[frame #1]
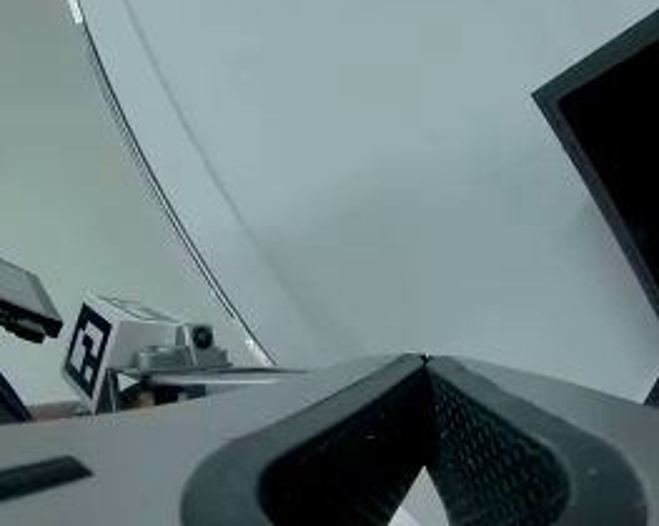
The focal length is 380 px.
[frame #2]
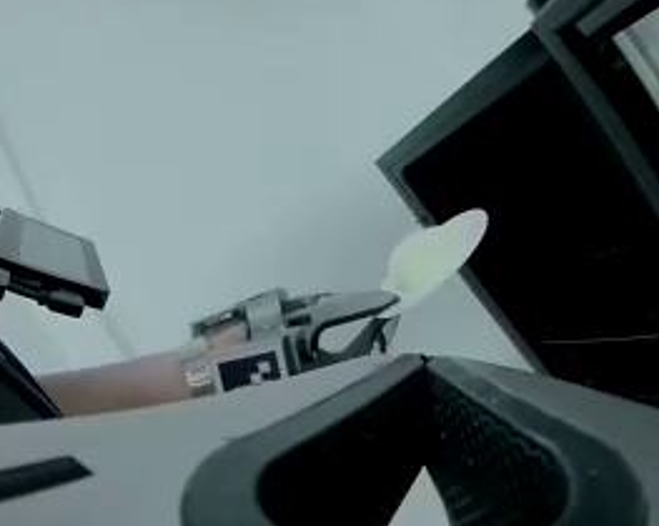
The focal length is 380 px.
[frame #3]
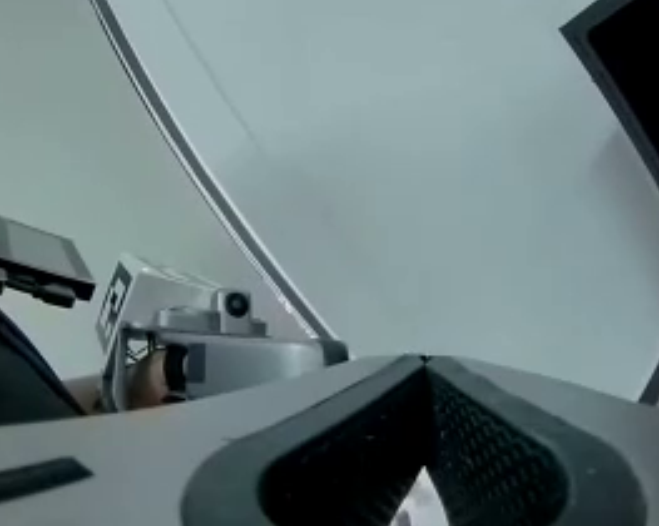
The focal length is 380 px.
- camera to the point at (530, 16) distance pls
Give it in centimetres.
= 84.5
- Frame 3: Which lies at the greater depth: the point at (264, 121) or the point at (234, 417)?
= point at (264, 121)
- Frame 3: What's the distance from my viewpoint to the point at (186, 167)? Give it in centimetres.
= 78.4
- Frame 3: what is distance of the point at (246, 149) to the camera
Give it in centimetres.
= 71.3
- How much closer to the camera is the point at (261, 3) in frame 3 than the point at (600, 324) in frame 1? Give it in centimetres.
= 16.6
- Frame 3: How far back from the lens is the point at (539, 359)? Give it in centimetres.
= 81.1
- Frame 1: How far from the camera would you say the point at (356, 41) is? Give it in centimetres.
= 81.4
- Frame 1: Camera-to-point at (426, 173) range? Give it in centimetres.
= 82.5
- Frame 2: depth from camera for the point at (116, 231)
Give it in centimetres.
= 73.9
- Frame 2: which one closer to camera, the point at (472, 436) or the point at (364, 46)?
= point at (472, 436)
